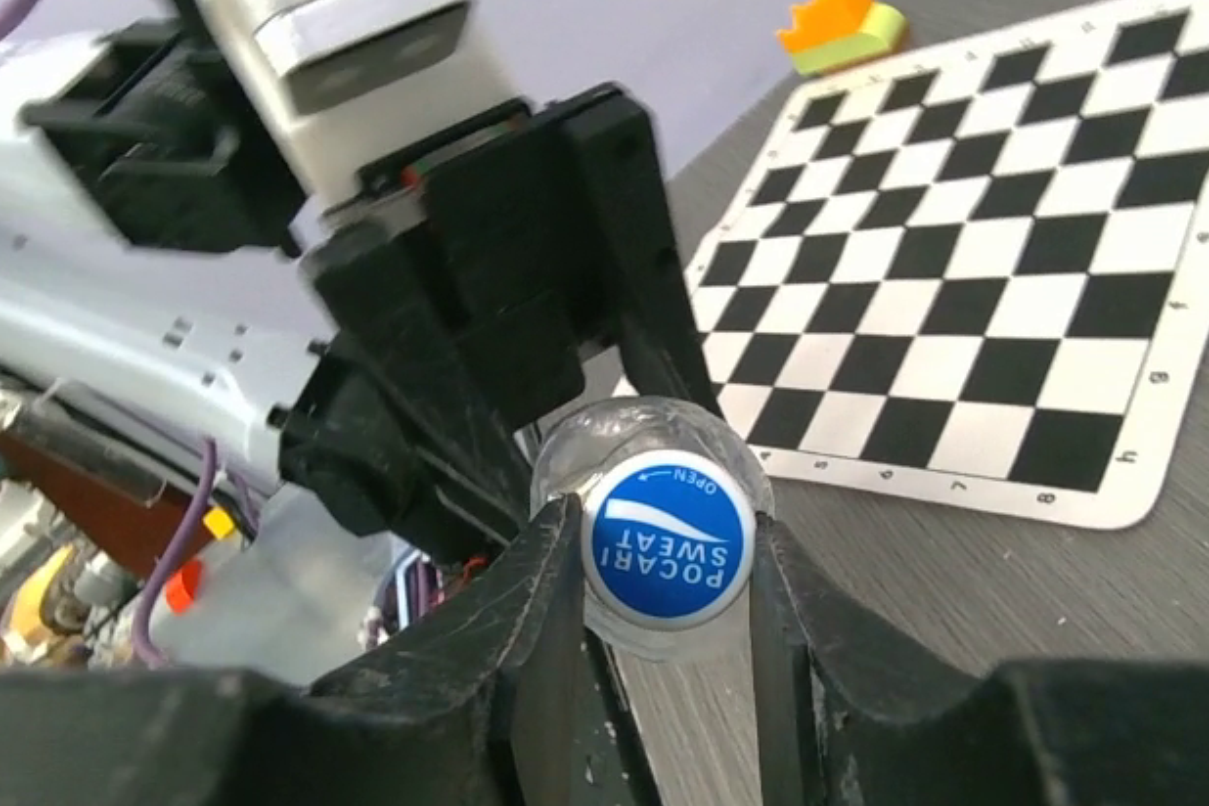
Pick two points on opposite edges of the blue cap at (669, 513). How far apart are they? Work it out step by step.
Real size ≈ 3.1 cm
Edge pixels: (669, 450), (669, 628)
Apparent size = 628 - 450 = 178 px
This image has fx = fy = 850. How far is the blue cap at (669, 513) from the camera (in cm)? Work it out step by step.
Distance from the camera = focal length * real size / apparent size = 850 * 3.1 / 178 = 14.8 cm
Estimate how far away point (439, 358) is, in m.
0.211
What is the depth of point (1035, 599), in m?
0.309
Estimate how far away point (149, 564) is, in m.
0.826
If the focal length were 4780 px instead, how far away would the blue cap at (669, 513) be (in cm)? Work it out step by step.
Distance from the camera = focal length * real size / apparent size = 4780 * 3.1 / 178 = 83.2 cm
